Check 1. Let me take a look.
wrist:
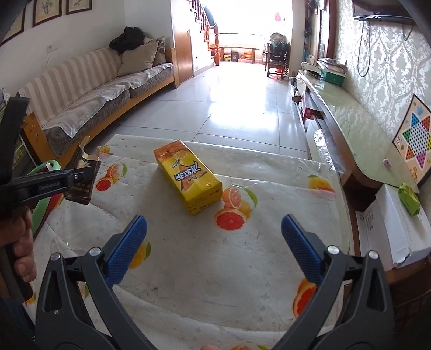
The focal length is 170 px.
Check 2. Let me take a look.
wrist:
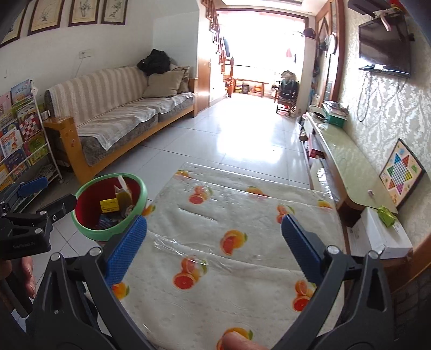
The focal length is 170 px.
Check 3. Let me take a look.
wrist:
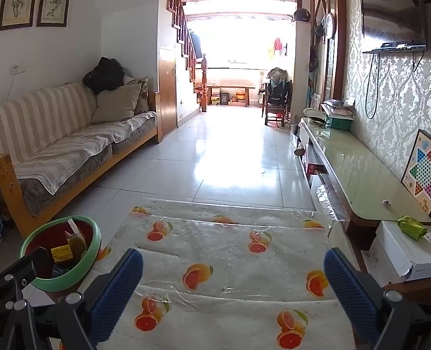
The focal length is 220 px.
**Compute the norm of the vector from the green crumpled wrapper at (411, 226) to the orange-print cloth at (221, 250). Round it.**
~61cm

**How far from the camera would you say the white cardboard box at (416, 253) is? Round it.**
~41cm

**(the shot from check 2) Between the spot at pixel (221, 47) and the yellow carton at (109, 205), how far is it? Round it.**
~350cm

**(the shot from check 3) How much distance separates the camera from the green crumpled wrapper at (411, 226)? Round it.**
~49cm

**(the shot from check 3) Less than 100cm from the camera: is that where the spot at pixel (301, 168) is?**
No

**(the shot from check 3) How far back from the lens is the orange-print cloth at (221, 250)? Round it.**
~47cm

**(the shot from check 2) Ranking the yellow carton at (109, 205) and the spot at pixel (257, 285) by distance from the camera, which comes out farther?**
The yellow carton at (109, 205)

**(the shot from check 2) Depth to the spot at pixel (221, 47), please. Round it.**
~271cm

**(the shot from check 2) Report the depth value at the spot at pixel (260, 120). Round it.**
~245cm

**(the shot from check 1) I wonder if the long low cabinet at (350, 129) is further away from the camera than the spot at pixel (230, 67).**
No

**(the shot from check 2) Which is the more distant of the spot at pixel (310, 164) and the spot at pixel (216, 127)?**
The spot at pixel (216, 127)

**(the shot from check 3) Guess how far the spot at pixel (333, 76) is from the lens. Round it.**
~182cm

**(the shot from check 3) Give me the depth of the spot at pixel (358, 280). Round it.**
~7cm

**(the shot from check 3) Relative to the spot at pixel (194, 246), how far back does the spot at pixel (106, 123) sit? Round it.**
~143cm

